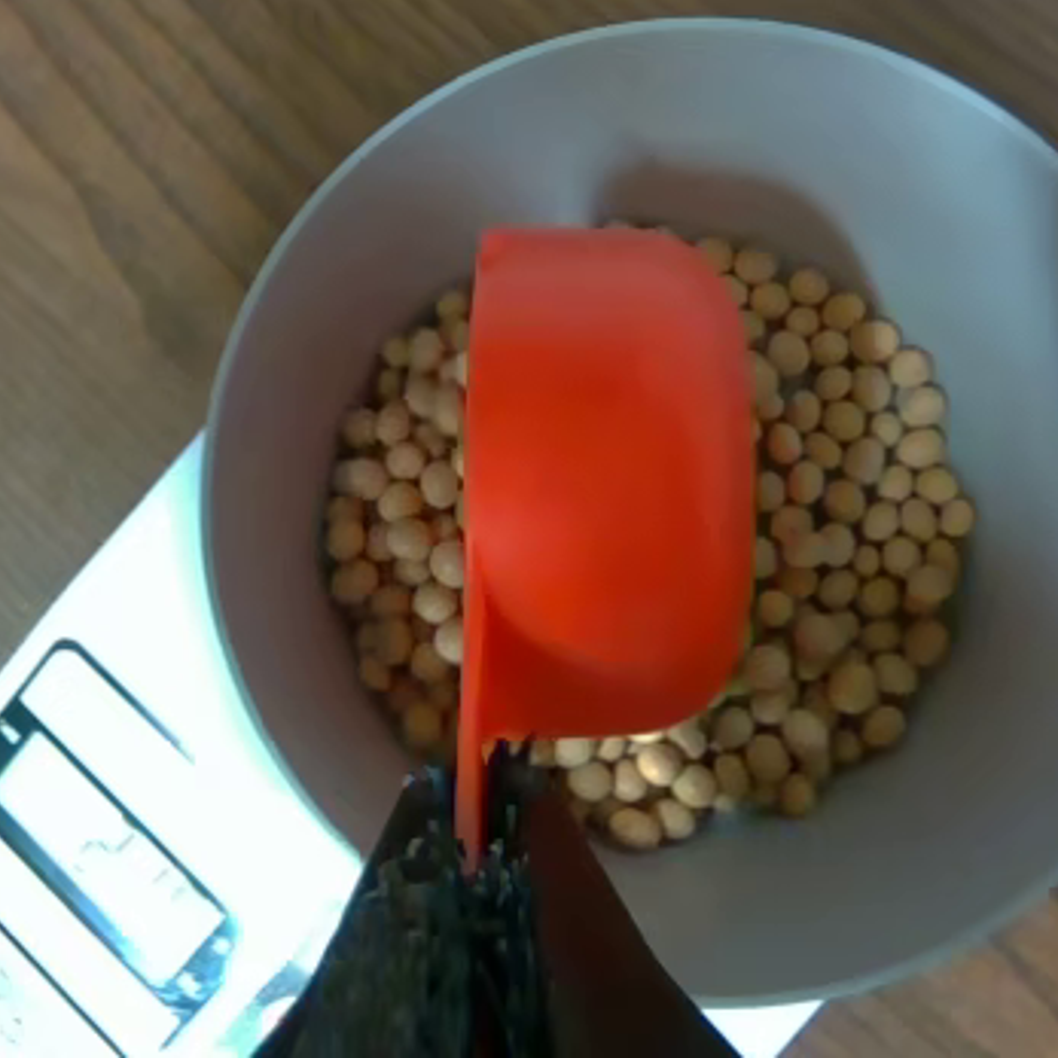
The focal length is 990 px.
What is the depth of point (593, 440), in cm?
9.6
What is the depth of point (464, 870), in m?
0.080
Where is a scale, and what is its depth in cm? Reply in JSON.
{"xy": [123, 846], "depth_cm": 18.9}
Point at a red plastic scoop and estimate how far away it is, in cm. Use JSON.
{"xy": [611, 477], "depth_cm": 9.5}
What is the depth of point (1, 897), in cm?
19.4
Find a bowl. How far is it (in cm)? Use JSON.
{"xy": [766, 132], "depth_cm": 13.5}
